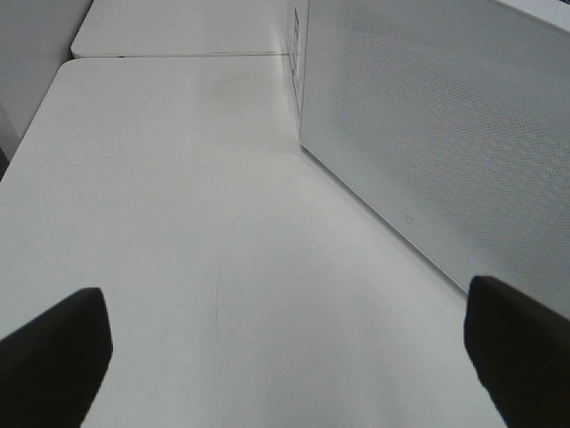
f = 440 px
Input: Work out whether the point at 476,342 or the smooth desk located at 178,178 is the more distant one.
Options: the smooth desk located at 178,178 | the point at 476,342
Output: the smooth desk located at 178,178
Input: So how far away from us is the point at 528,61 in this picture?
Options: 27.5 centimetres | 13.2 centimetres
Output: 27.5 centimetres
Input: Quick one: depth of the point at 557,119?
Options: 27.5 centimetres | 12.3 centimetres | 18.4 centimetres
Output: 27.5 centimetres
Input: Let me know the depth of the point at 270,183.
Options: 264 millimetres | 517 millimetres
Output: 517 millimetres
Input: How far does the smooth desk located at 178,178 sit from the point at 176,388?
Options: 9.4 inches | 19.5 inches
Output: 9.4 inches
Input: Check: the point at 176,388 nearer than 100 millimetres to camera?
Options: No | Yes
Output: No
